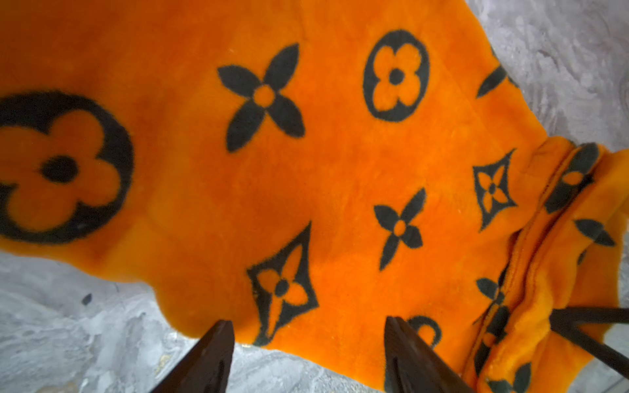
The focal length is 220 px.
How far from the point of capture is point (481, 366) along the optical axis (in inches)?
7.24

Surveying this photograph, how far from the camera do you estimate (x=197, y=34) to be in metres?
0.101

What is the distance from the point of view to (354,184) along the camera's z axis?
139mm

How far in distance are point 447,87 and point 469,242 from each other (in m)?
0.114

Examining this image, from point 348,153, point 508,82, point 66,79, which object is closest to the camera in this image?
point 66,79

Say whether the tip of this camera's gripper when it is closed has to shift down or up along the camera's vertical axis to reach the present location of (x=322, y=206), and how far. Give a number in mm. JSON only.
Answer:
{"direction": "up", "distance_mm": 45}

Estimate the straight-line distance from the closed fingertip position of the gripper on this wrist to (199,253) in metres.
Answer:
0.063

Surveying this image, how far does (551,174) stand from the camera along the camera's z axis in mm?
191

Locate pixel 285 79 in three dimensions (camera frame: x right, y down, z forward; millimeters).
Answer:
(-14, -59, 118)

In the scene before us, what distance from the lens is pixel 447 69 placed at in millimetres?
154

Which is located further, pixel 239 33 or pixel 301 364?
pixel 301 364

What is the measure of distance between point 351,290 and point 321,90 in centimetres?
11.9

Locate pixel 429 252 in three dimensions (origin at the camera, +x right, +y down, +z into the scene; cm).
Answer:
(9.0, 3.9, 16.7)

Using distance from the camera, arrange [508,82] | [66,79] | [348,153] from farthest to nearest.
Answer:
[508,82] → [348,153] → [66,79]

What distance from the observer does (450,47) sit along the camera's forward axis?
15.2cm

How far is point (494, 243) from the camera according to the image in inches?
7.38

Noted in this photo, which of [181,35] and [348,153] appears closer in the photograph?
[181,35]

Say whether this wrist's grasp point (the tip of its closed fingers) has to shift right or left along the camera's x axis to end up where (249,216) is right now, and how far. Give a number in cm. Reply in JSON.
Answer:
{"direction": "left", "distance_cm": 3.3}

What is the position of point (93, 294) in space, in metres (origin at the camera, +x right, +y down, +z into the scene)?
(-0.112, 0.046, 0.113)

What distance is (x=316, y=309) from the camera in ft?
0.449

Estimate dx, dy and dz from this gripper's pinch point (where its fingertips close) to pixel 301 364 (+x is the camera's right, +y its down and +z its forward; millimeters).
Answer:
(-7, 60, 60)

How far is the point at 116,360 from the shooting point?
0.119 metres

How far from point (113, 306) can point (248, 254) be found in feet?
0.244

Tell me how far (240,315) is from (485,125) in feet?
0.703

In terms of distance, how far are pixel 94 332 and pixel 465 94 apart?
269 millimetres

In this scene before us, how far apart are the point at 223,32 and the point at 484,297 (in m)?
0.257

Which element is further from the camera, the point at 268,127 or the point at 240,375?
the point at 240,375
